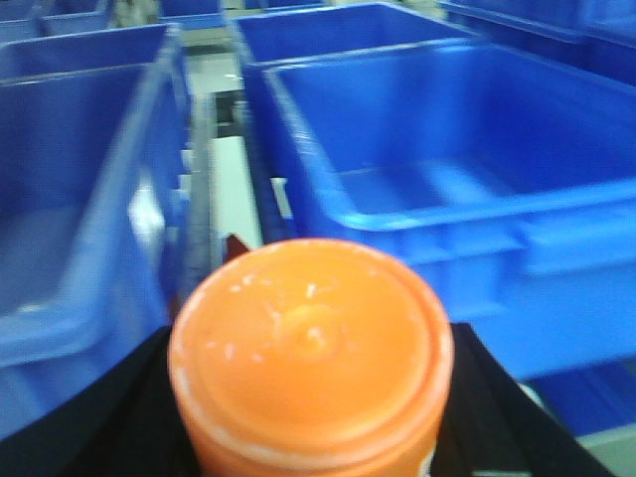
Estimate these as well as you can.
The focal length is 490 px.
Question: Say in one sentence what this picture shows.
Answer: A shiny, rounded orange object is close to the camera between dark gripper parts, with blue bins behind it.

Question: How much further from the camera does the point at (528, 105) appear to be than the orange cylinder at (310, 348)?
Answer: roughly 50.9 centimetres

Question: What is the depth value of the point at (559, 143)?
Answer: roughly 54.7 centimetres

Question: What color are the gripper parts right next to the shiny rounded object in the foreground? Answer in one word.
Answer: Black

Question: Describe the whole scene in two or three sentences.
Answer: Several open blue bins stand in rows, with a narrow gap running between the left and right ones. In the foreground, a glossy orange object with a rounded top sits between the black parts of a gripper. The bins on both sides look empty where their insides can be seen.

